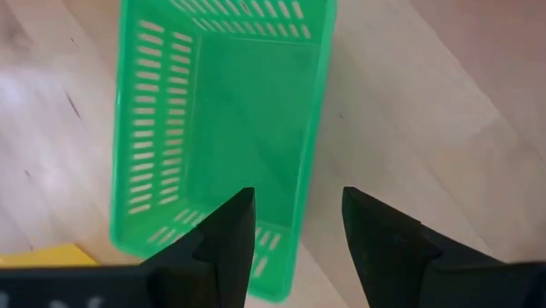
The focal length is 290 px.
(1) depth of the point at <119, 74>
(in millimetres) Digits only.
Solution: 152
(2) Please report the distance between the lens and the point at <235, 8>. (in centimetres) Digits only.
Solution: 15.1
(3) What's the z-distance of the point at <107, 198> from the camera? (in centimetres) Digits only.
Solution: 25.6
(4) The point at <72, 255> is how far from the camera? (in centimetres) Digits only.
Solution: 25.7
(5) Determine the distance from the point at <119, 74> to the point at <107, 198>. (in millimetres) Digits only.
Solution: 146
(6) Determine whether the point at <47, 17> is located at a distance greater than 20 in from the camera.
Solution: no
